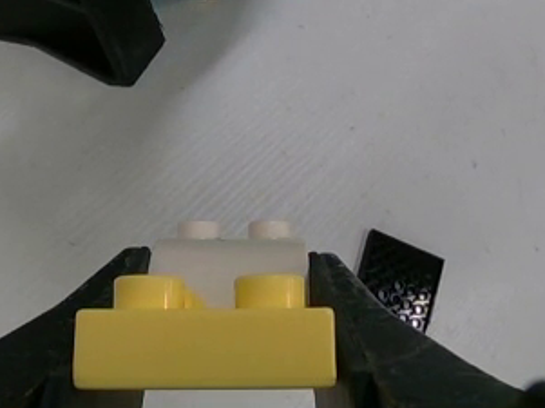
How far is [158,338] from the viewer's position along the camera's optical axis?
8.7cm

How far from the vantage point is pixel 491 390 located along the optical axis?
0.252 feet

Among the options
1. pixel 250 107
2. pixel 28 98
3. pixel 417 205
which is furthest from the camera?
pixel 417 205

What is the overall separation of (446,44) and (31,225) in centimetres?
26.6

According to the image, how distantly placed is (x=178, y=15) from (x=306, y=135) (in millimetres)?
93

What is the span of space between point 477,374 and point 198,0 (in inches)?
12.77

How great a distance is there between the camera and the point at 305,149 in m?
0.383

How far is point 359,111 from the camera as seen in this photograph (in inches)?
15.78

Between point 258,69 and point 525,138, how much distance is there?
0.591 feet

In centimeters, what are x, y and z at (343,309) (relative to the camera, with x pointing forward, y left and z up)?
(10.7, -1.1, -1.6)

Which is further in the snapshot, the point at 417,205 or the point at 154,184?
the point at 417,205

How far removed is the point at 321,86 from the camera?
39.4cm

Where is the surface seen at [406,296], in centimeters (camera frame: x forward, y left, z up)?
(38.6, -7.2, -5.0)

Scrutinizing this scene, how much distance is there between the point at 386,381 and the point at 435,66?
372 mm

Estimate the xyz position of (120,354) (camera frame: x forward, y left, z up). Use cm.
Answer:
(8.6, 1.9, -1.8)

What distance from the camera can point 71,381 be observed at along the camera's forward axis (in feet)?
0.280

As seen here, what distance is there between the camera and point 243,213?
0.363m

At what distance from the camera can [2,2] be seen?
8.34 inches

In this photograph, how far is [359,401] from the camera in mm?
76

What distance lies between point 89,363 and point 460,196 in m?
0.354

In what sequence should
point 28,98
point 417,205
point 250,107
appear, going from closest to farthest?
point 28,98
point 250,107
point 417,205

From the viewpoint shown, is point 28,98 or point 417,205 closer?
point 28,98

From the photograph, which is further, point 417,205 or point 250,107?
point 417,205
